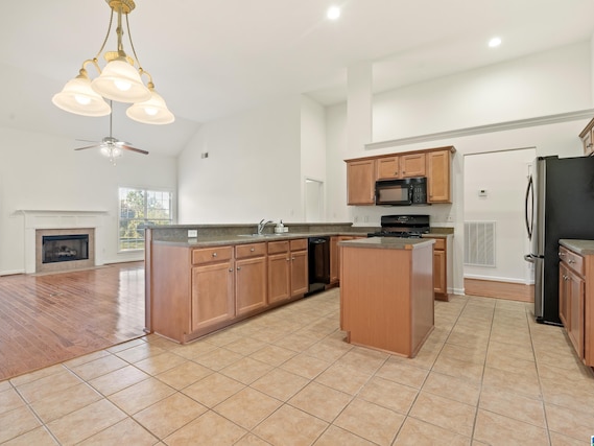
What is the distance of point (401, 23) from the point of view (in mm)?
4226

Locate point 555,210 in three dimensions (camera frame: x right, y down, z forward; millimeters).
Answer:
(2589, -126, 3207)

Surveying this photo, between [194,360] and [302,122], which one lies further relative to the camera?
[302,122]

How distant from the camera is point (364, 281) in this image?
105 inches

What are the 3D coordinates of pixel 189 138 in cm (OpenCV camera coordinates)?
(-312, -244, 876)

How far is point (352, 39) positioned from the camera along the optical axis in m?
4.59

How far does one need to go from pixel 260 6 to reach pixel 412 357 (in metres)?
4.20

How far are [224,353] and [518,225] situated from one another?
535 centimetres

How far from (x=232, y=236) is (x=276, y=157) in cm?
334

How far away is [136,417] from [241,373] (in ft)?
2.36

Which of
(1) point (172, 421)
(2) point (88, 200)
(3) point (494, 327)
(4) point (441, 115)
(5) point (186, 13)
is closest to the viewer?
(1) point (172, 421)

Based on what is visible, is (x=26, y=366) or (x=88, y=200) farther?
(x=88, y=200)

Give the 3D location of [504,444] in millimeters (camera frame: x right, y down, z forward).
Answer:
(1024, 1095, 1570)

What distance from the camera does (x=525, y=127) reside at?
171 inches

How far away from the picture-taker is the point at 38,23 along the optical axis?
393 cm

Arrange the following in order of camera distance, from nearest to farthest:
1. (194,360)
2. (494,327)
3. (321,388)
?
1. (321,388)
2. (194,360)
3. (494,327)

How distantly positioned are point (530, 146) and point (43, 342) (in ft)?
20.0

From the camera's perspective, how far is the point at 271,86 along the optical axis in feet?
20.2

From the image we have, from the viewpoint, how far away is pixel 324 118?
23.3ft

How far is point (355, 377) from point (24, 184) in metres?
7.78

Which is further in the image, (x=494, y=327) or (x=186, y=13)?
(x=186, y=13)

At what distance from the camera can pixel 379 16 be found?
406 centimetres

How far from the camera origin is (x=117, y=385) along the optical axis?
2.04 metres
